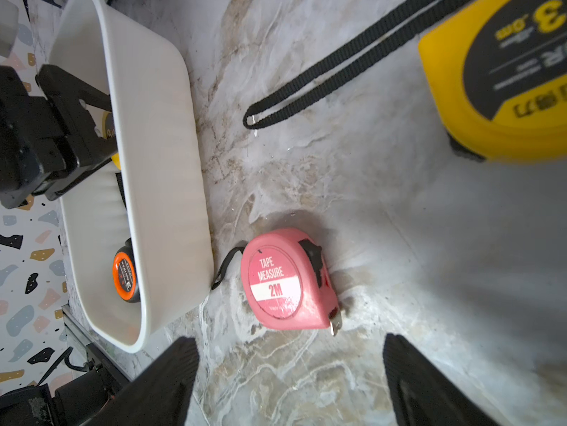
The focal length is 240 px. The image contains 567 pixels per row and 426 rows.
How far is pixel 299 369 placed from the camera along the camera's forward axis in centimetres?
16.9

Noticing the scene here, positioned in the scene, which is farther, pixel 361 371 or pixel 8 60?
pixel 8 60

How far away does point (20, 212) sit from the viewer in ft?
1.83

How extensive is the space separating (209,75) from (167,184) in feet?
0.29

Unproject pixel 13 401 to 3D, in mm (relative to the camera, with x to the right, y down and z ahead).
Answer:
(-375, 244, 348)

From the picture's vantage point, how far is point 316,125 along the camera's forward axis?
140 millimetres

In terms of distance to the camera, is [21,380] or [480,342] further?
[21,380]

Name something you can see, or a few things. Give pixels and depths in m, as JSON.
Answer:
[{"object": "pink tape measure", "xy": [280, 280], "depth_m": 0.144}]

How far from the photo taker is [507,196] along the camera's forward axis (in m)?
0.09

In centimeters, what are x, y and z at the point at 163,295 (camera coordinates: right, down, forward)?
(-8.0, 5.1, 16.3)

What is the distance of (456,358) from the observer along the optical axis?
109 mm

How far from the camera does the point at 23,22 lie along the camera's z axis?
0.54 m

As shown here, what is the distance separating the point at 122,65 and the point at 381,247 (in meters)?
0.18

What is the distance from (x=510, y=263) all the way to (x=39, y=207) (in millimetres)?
822

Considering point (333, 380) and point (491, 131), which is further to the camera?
point (333, 380)

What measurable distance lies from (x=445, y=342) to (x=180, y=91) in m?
0.23

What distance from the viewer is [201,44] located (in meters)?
0.20

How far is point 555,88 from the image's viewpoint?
64 millimetres
